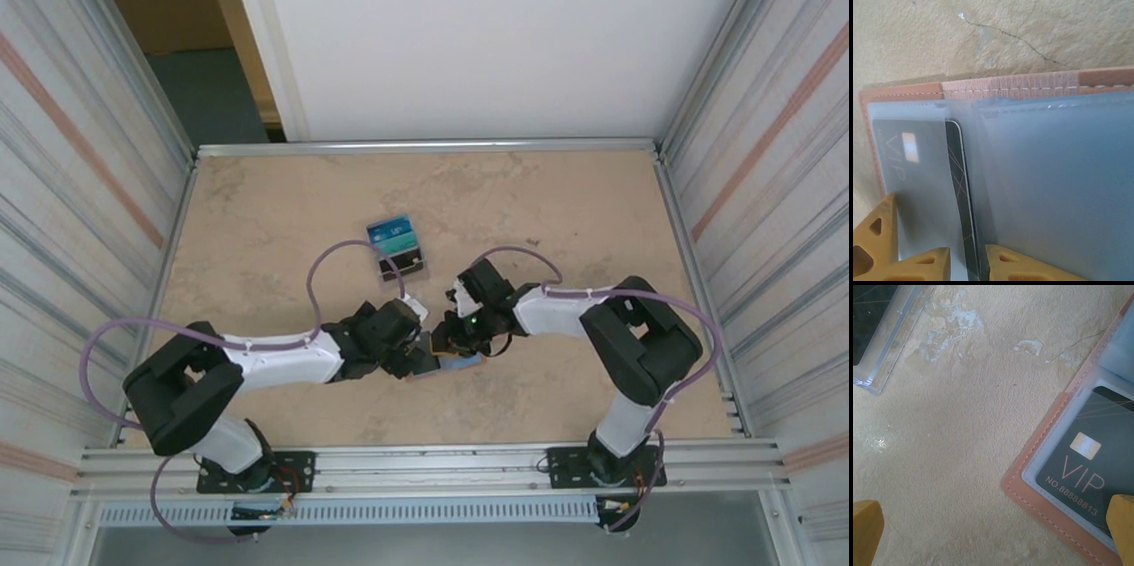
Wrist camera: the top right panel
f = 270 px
Is the dark VIP credit card @ (913, 184) leftward or rightward of the gripper?
left

What's the along-axis gap between the gripper tips and the dark VIP credit card @ (913, 184), in mm? Number only.
25

